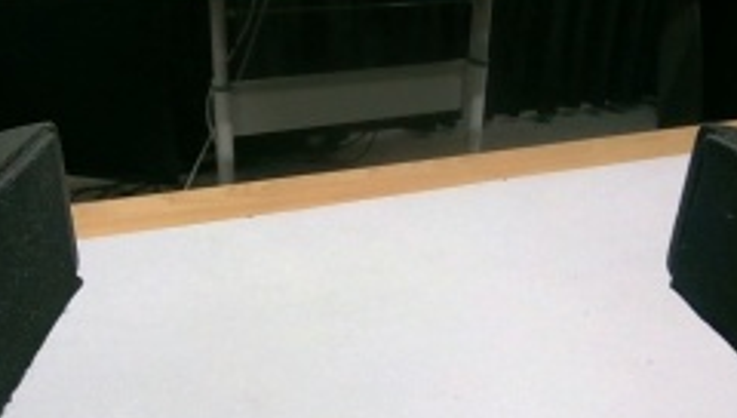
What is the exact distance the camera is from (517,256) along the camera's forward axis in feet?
1.377

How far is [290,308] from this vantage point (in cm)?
36.0

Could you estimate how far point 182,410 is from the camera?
0.286 meters

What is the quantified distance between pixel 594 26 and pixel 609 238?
2350 mm

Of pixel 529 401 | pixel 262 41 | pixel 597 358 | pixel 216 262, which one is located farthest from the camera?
pixel 262 41

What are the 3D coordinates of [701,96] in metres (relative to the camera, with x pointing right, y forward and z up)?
(0.731, 1.508, 0.249)

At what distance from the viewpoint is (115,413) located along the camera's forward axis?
0.928 ft

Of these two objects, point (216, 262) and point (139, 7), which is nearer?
point (216, 262)

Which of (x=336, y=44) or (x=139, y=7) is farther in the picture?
(x=336, y=44)

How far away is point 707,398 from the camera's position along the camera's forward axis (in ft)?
1.020

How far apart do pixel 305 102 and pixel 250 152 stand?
1.284 ft

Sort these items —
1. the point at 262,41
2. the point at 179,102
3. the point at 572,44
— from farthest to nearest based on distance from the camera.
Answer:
the point at 572,44
the point at 262,41
the point at 179,102

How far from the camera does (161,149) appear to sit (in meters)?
1.980

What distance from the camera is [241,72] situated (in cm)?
213.1

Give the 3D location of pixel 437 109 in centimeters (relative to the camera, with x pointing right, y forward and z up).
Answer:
(20.0, 198.1, 29.7)

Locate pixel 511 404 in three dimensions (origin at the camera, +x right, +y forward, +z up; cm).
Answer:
(6.2, 30.2, -8.5)

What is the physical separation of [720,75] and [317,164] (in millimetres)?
1138

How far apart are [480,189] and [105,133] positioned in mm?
1672

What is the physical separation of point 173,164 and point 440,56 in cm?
99.9

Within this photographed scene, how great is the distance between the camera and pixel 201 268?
39.4 centimetres

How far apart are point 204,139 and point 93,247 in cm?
164.3

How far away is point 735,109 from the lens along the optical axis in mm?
1374
